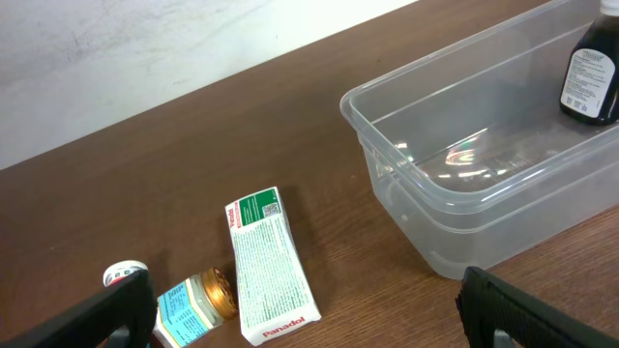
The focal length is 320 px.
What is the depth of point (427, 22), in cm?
51.9
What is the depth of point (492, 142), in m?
0.292
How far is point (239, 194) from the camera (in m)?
0.335
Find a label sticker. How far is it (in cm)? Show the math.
Pixel: (592, 66)
Opposite edges: (575, 110), (598, 51)
Apparent size = √((598 - 575)² + (110 - 51)²) = 63 px
Actual size ≈ 5.0 cm
Distance from the camera = focal length · actual size / apparent size = 320 · 5.0 / 63 = 25.4 cm
